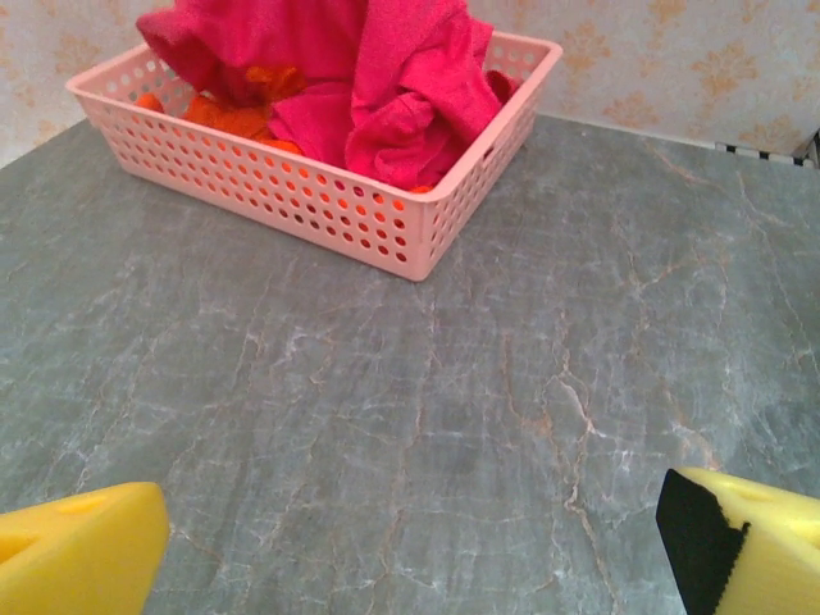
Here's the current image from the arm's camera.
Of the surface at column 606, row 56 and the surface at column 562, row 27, the surface at column 562, row 27 is higher.
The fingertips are 17.0 cm off the work surface.
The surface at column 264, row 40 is 11.3 cm above the work surface.
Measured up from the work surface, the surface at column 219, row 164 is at 5.4 cm.
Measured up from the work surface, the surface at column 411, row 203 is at 7.9 cm.
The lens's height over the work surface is 26.3 cm.
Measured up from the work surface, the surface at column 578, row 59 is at 2.5 cm.
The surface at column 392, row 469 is 0.0 cm above the work surface.
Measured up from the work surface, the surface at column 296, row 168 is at 7.5 cm.
